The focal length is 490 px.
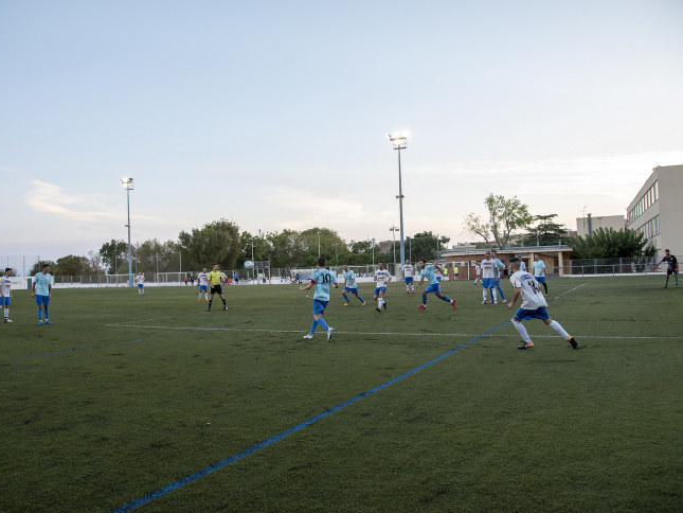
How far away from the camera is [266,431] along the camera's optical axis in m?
4.78

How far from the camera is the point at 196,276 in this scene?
70280mm

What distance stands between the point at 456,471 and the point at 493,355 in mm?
5023

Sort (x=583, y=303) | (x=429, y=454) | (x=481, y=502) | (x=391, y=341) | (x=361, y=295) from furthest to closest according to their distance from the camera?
1. (x=361, y=295)
2. (x=583, y=303)
3. (x=391, y=341)
4. (x=429, y=454)
5. (x=481, y=502)

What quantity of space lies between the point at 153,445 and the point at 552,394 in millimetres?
4438

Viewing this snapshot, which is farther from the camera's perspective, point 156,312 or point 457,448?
point 156,312

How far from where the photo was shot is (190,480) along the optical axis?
3731 mm

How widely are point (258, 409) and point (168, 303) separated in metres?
23.0

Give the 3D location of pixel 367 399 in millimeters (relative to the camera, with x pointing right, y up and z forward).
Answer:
(322, -1725, 5873)

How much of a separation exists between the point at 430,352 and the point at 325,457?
5209 mm

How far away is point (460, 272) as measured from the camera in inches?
2282

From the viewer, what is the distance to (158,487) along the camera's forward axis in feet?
11.9

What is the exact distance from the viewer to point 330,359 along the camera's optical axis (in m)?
8.59

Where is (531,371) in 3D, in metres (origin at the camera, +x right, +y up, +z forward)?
(2.77, -1.68, 7.05)

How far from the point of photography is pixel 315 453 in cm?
420

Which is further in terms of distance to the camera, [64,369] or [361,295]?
[361,295]

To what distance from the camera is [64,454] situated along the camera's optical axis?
4.38 meters

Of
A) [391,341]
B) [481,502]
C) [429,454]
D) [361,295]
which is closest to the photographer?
[481,502]

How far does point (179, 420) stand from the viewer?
5.29m

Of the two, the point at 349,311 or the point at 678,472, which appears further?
the point at 349,311

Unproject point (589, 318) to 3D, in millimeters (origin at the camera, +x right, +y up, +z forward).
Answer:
(6975, -1749, 13542)

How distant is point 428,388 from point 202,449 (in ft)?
9.96

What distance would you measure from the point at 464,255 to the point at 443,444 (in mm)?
60111
